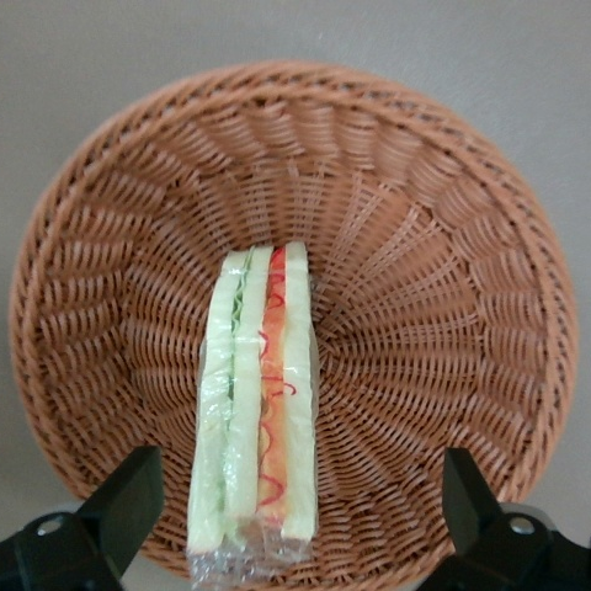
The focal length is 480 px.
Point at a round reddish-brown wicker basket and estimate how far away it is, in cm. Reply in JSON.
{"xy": [437, 309], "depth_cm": 27.9}
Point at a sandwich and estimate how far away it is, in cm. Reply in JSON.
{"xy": [259, 408], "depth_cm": 20.1}
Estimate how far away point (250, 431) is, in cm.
19.5
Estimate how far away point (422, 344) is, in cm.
28.4
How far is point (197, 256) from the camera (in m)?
0.278
